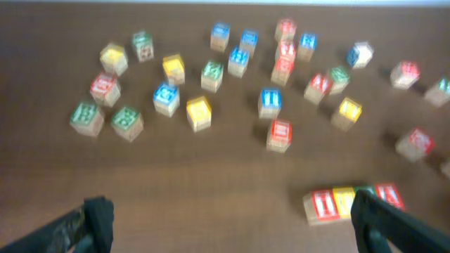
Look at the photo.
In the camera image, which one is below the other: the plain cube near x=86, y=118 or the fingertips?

The fingertips.

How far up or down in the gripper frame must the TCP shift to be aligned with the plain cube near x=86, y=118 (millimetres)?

Down 60mm.

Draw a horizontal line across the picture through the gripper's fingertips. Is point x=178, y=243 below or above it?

Below.

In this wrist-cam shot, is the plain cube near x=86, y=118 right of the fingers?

No.

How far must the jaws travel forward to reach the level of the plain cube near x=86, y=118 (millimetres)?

About 225mm.

